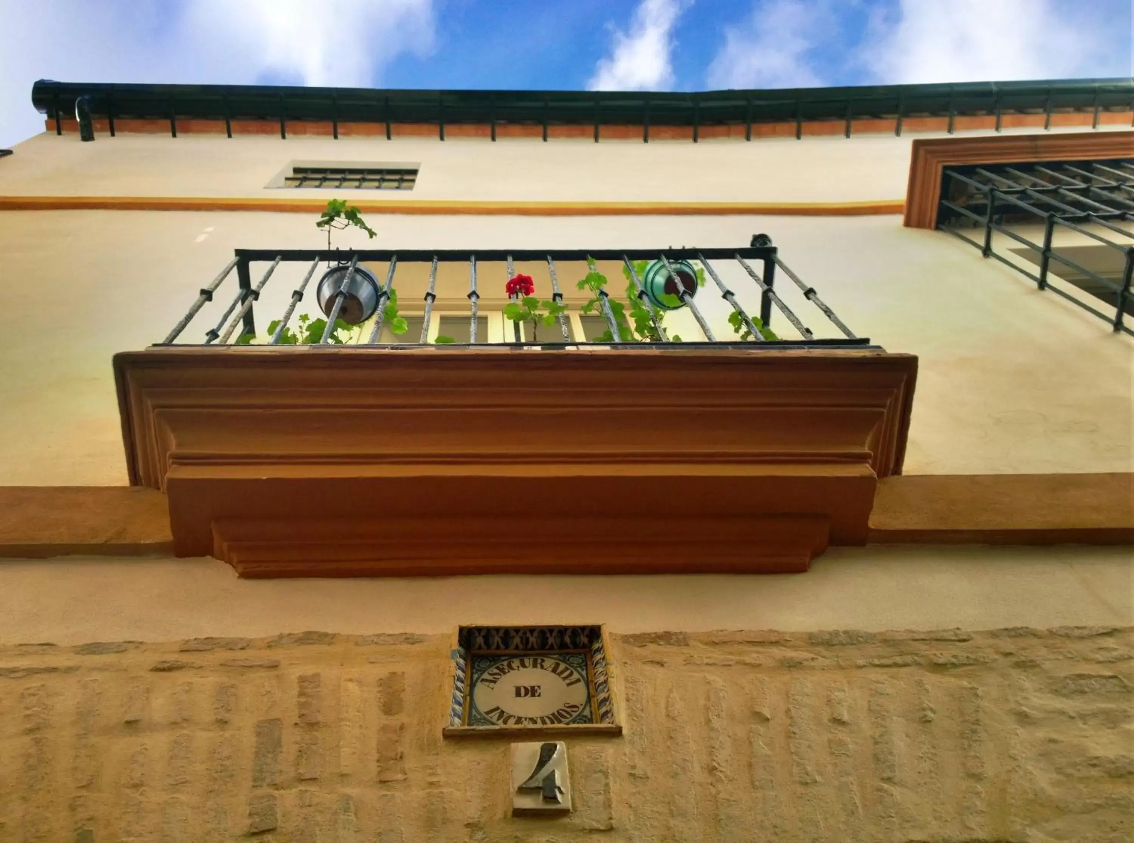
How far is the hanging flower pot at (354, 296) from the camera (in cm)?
432.0
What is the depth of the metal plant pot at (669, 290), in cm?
444.1
